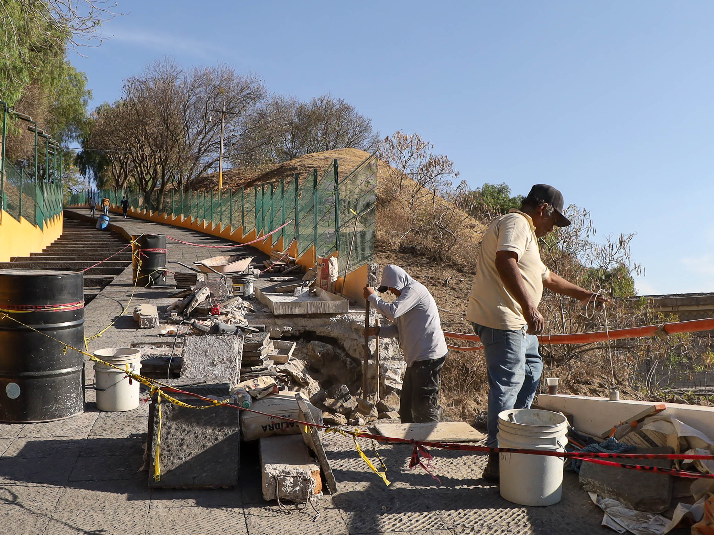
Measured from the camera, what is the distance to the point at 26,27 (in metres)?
16.5

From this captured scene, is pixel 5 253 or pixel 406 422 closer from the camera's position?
pixel 406 422

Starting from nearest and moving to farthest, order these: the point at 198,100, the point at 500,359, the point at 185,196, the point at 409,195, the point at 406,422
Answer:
the point at 500,359 < the point at 406,422 < the point at 409,195 < the point at 185,196 < the point at 198,100

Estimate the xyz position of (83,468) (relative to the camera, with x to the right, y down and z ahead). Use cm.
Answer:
(-174, 128, 401)

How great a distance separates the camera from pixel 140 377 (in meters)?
4.46

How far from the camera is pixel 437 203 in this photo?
855 inches

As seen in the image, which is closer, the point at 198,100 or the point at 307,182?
the point at 307,182

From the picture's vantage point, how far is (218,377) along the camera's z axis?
227 inches

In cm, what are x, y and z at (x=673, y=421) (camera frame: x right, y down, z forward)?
(179, 87, 379)

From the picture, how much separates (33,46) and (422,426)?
907 inches

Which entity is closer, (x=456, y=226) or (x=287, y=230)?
(x=287, y=230)

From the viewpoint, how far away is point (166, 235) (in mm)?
25298

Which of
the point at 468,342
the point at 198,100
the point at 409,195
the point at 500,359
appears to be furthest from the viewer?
the point at 198,100

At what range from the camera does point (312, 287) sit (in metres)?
10.7

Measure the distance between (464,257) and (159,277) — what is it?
8.72m

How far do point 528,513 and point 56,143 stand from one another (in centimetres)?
3451

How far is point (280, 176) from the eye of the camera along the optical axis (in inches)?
1822

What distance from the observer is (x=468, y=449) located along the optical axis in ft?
11.5

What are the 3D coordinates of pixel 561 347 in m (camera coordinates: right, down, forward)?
(3.85, 1.52, 12.52)

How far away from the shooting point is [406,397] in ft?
19.2

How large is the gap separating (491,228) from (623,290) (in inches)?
404

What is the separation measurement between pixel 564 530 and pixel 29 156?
44.0 meters

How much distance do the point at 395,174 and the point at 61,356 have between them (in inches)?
764
